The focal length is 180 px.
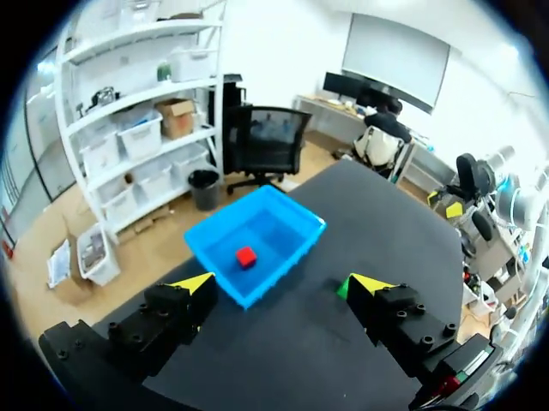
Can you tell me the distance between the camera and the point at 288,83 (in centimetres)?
200.9

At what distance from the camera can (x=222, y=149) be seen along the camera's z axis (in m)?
1.40

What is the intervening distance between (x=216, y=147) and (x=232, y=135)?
12.92 inches

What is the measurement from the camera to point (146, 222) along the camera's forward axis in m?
1.10

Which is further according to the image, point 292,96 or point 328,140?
point 328,140

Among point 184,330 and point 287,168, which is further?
point 287,168

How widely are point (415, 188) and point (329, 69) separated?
242.1cm

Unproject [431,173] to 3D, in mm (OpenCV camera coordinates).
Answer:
(2220, -539, 1969)

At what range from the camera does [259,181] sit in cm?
154.6

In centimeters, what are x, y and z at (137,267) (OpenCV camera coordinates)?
(-99.5, 40.0, 90.4)

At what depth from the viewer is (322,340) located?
249 millimetres

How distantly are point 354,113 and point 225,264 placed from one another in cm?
246.1

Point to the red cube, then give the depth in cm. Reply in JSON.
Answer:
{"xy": [246, 256], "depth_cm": 32.2}

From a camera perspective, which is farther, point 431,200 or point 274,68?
point 274,68

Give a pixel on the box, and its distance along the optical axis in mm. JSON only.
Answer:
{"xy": [224, 287], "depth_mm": 238}

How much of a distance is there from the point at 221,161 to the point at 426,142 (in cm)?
257.9

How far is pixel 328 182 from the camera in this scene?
0.61m

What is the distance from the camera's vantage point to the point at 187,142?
1.11m

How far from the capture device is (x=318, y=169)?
2.09 meters
